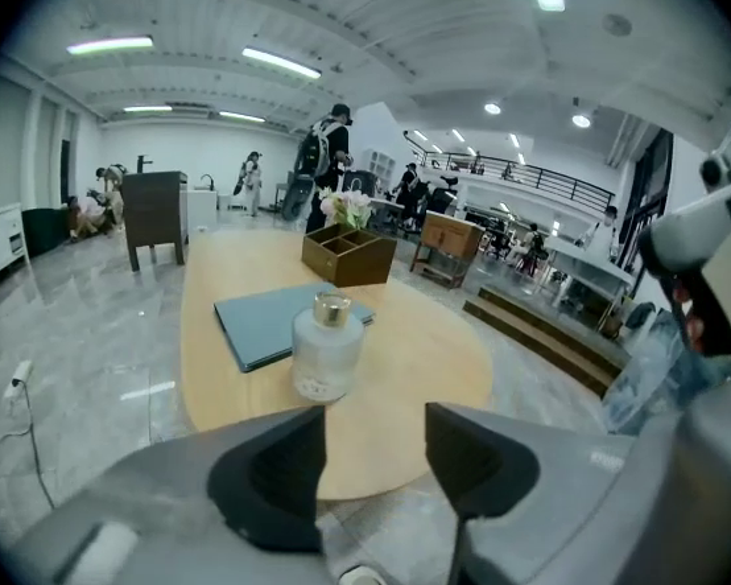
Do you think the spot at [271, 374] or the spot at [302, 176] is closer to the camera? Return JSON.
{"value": "spot at [271, 374]"}
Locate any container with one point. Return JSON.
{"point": [325, 353]}
